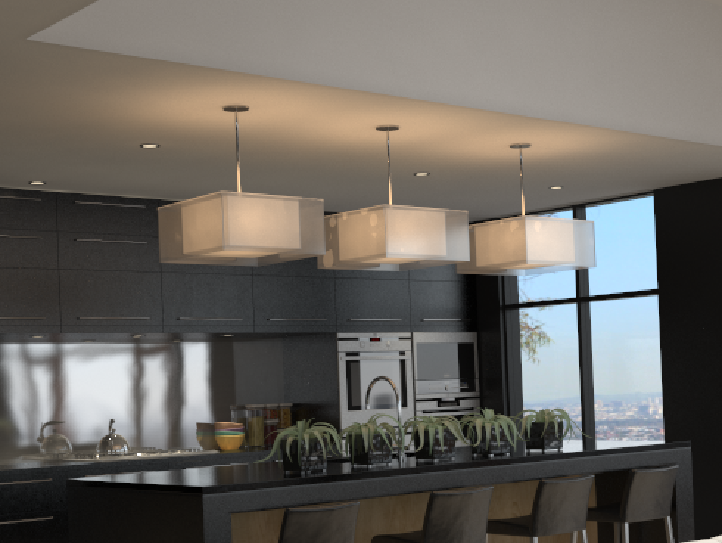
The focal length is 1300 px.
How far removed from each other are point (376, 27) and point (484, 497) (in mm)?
2173

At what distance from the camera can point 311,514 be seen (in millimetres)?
5252

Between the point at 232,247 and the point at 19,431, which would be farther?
the point at 19,431

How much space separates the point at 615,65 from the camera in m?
6.92

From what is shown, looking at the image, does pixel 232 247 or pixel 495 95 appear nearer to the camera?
pixel 232 247

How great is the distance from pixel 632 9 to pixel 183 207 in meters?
2.77

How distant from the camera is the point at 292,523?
17.1ft

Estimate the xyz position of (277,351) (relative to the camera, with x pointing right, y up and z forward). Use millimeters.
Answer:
(-635, -620, 9992)

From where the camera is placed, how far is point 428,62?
608 cm

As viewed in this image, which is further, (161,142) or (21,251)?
(21,251)

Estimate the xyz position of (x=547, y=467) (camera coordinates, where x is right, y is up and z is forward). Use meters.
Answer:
(0.92, -0.96, 6.31)

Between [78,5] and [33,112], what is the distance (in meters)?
1.69

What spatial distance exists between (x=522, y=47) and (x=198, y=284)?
3.22 meters

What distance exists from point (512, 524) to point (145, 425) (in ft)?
12.2

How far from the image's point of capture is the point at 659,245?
900 cm

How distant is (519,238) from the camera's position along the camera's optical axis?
6.83m

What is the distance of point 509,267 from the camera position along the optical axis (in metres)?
7.28

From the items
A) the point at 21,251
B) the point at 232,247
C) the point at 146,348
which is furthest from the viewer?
the point at 146,348

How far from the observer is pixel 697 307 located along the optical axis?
28.6ft

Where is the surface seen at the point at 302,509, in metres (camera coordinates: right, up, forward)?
(-0.24, -0.96, 5.23)

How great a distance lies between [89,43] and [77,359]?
4.31 m

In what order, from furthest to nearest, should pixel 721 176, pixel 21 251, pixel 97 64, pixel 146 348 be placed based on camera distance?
1. pixel 146 348
2. pixel 721 176
3. pixel 21 251
4. pixel 97 64

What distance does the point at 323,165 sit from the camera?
768 centimetres
